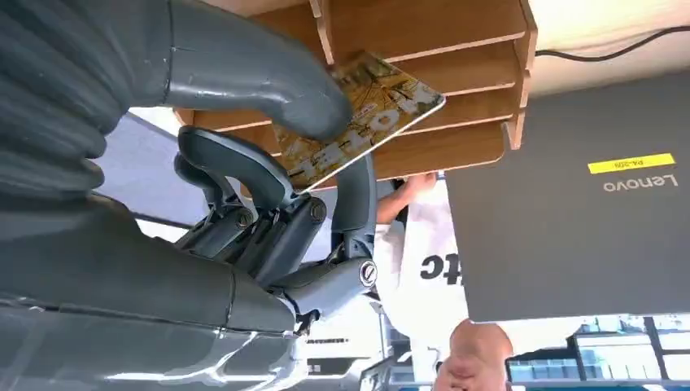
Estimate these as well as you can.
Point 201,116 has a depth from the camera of twenty-three centimetres.
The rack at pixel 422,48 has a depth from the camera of eighteen centimetres.
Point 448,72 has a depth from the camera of twenty centimetres.
